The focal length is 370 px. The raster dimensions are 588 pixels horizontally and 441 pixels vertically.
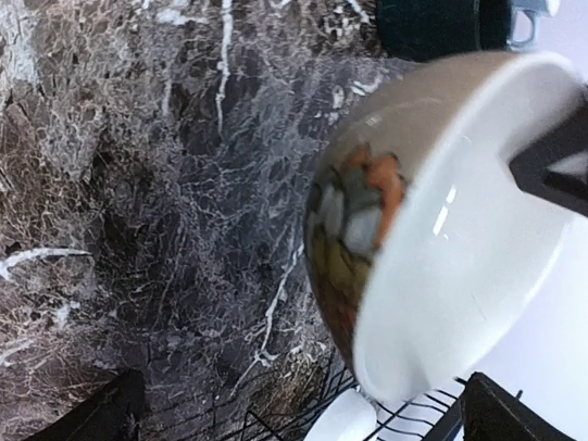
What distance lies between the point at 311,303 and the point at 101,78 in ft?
0.808

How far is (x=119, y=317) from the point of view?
19.4 cm

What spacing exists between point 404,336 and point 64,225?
159mm

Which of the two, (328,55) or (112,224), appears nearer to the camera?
(112,224)

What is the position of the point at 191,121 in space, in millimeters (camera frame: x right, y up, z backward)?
(-54, 52, -186)

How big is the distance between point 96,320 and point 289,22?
0.207 meters

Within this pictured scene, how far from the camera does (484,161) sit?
5.09 inches

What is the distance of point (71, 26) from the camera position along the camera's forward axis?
4.94 inches

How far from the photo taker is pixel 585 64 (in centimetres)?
42.3

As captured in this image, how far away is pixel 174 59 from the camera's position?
0.166m

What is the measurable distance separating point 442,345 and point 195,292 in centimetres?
15.4

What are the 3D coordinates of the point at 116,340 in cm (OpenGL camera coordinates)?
(-10.5, -7.2, -19.7)

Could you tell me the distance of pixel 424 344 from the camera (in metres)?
0.130

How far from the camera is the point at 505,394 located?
7.6 centimetres

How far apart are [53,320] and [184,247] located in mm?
87

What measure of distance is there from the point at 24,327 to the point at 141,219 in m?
0.088

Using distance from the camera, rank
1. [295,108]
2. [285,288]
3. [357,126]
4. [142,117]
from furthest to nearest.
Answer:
[285,288]
[295,108]
[142,117]
[357,126]

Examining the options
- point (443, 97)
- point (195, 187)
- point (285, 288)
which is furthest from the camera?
point (285, 288)

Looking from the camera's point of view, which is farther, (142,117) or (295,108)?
(295,108)

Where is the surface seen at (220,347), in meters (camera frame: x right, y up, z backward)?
(-0.055, -0.093, -0.261)

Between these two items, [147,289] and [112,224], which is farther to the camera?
[147,289]

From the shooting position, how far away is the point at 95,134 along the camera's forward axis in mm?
153

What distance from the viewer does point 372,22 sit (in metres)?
0.250
